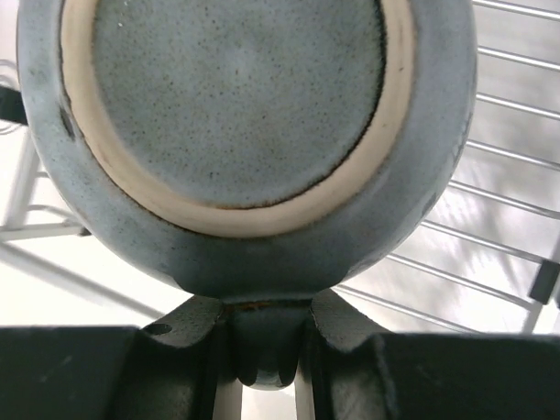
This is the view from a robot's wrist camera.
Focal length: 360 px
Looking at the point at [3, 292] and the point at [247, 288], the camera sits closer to the point at [247, 288].
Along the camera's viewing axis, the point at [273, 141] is 0.072 m out.
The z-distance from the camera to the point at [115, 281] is 0.290 m.
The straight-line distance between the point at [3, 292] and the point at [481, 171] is 0.399 m.
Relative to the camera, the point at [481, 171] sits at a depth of 0.223 m.
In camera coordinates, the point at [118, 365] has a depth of 0.032 m.
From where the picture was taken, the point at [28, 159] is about 0.221 m away.
